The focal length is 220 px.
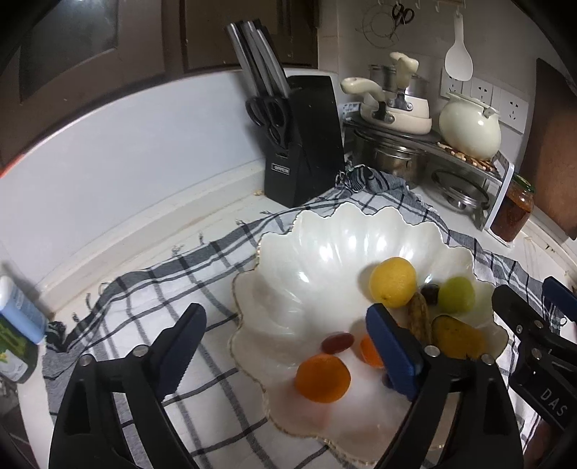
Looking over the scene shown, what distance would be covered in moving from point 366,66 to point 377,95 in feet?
0.803

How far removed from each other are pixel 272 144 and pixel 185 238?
0.218m

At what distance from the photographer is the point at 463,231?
13.73 inches

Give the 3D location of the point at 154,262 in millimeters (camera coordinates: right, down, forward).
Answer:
(-208, 27, 306)

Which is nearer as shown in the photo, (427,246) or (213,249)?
(427,246)

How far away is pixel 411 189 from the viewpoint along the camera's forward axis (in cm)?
46.0

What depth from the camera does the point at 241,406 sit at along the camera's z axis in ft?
0.550

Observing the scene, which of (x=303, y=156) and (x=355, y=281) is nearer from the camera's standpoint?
(x=355, y=281)

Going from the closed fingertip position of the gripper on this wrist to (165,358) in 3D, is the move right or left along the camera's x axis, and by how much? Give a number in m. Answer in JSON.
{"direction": "left", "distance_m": 0.044}

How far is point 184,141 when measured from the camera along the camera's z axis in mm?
302

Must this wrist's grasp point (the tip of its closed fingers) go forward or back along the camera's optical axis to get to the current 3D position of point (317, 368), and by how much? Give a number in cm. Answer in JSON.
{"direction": "forward", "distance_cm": 2.5}

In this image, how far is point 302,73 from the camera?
14.94 inches

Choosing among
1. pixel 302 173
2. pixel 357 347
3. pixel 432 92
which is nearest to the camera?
pixel 357 347

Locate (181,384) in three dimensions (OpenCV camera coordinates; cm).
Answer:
(-10.8, 14.5, 18.0)

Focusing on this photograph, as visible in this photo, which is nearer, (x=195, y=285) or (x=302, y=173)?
(x=195, y=285)

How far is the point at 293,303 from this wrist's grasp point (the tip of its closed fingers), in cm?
11.5

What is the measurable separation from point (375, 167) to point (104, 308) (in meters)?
0.567

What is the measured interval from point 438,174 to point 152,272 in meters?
0.630

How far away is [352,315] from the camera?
234 mm

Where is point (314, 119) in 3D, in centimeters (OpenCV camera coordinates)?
(4.5, -19.8, 30.7)

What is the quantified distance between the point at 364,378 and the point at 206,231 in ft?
1.041

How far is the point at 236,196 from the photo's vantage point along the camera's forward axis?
416 mm

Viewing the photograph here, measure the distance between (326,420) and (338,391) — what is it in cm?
2.9

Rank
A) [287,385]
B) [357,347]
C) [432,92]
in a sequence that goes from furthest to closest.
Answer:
[432,92] → [357,347] → [287,385]

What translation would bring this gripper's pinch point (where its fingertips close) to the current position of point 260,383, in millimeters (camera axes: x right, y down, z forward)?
(-18, 64, 6)

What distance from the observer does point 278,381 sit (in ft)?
0.509

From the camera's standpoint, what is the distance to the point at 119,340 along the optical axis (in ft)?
0.680
